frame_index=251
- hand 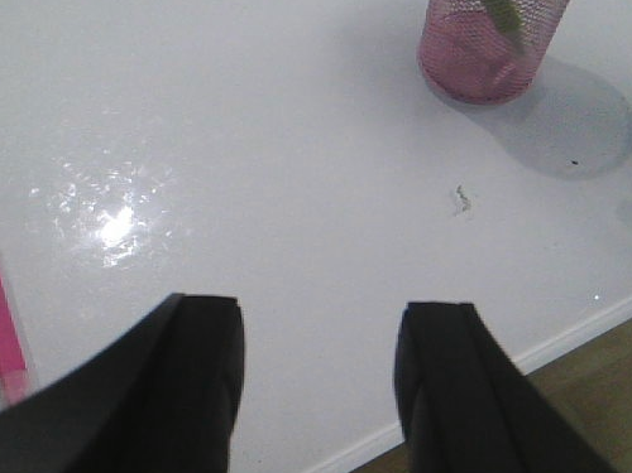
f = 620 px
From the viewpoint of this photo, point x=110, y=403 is 7.9 centimetres away.
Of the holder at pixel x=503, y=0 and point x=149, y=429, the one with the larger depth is the holder at pixel x=503, y=0.
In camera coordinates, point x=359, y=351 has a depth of 33.1 centimetres.
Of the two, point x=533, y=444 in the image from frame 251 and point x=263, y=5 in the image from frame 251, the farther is point x=263, y=5 in the image from frame 251.
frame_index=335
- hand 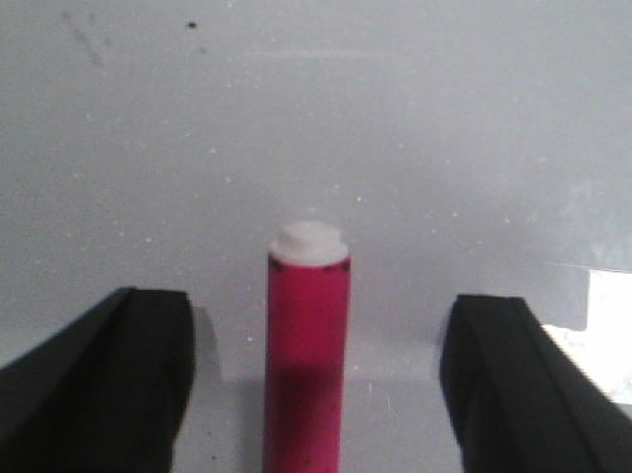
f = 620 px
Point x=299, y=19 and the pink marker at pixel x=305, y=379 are 7.0 centimetres apart.
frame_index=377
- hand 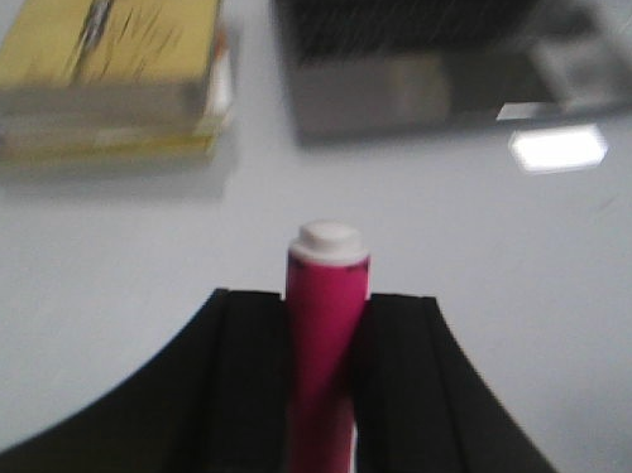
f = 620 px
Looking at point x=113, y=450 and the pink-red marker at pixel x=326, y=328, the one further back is the pink-red marker at pixel x=326, y=328.
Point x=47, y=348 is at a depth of 35.3 centimetres.
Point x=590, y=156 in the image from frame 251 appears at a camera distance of 38.1 centimetres.
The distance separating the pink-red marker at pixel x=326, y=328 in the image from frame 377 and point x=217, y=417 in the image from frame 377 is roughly 3.0 centimetres.
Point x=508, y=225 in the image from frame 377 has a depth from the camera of 42.1 centimetres.
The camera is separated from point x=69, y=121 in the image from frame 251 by 39.5 centimetres.
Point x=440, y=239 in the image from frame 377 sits 41.1 centimetres from the camera.
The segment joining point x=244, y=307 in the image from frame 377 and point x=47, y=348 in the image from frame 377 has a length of 28.2 centimetres.
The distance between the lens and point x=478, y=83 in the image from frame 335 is 11.8 centimetres.
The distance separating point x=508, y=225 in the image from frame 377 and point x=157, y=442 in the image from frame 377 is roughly 37.9 centimetres.
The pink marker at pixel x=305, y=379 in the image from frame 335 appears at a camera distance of 12.3 centimetres.
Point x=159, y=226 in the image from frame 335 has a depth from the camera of 12.8 centimetres.
